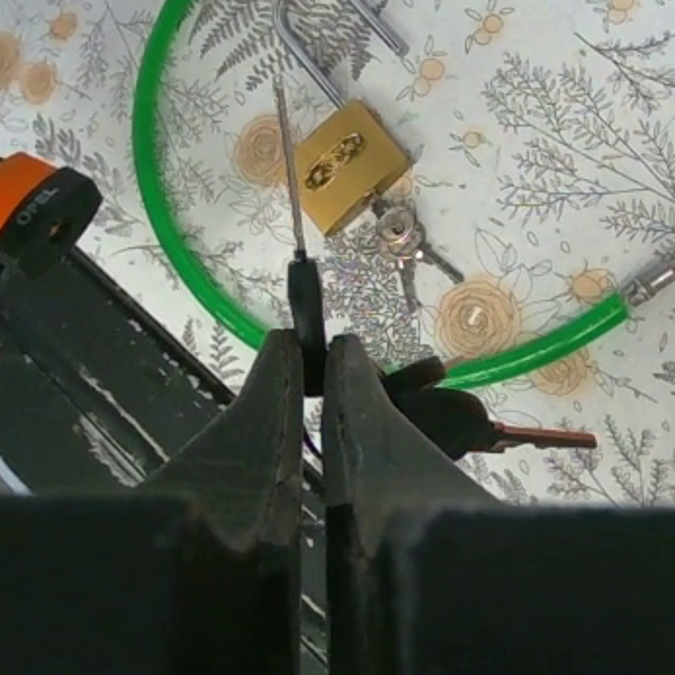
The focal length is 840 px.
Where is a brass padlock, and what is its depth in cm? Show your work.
Pixel: (353, 158)
Edges: (302, 201), (384, 129)
Size in the image = √((384 − 302)² + (201 − 129)²) = 109 px
Actual size ≈ 5.4 cm
Depth = focal length × actual size / size in the image = 840 × 5.4 / 109 = 41.6 cm
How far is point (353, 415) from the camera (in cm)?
10.2
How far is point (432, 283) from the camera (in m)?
0.410
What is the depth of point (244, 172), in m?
0.461
